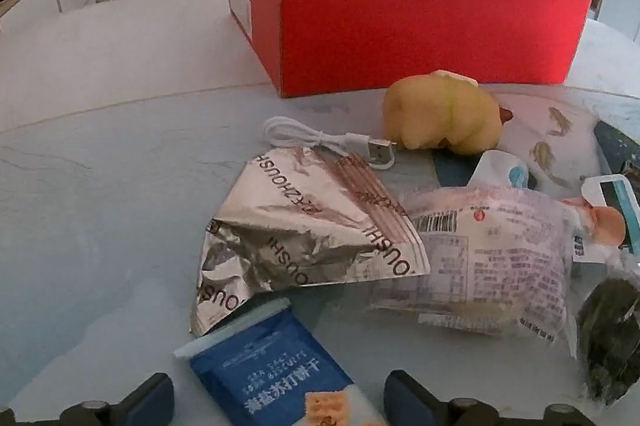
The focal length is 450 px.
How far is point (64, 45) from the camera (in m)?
0.39
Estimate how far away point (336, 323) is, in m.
0.18
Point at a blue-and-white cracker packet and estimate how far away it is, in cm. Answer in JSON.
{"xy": [314, 425], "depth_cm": 14.3}
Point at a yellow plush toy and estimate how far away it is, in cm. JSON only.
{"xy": [443, 117], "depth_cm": 22.0}
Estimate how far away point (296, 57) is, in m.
0.27
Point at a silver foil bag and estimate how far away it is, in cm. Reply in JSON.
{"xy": [301, 230], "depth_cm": 16.1}
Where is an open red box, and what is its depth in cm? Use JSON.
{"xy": [402, 17], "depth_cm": 25.4}
